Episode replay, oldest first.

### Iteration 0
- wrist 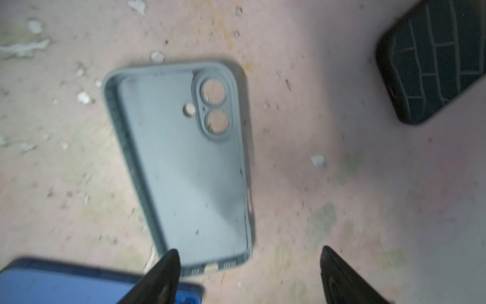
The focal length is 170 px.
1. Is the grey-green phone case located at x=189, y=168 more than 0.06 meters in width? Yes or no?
yes

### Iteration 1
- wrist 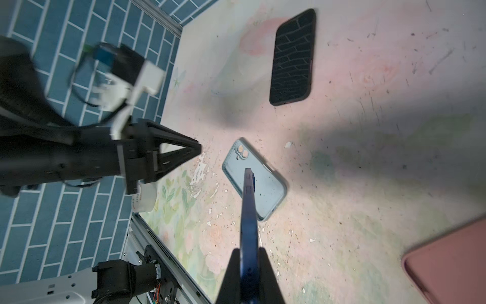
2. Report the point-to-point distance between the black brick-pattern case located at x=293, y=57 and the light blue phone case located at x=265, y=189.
approximately 0.219 meters
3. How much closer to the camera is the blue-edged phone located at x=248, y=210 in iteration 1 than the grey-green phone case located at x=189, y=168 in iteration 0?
0.041 meters
